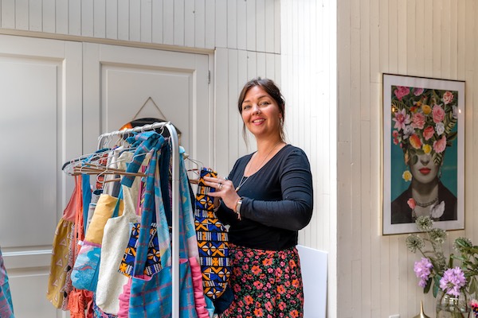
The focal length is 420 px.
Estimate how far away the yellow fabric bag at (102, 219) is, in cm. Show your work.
Opposite edges: (109, 195), (92, 243)
Physical size ≈ 18.2 cm
Size in pixels = √((109 − 92)² + (243 − 195)²) = 51 px
Depth = focal length × physical size ÷ size in pixels = 420 × 18.2 ÷ 51 = 149.9 cm
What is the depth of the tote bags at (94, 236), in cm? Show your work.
Opposite edges: (104, 193), (80, 289)
Physical size ≈ 34.4 cm
Size in pixels = √((104 − 80)² + (289 − 193)²) = 99 px
Depth = focal length × physical size ÷ size in pixels = 420 × 34.4 ÷ 99 = 145.9 cm
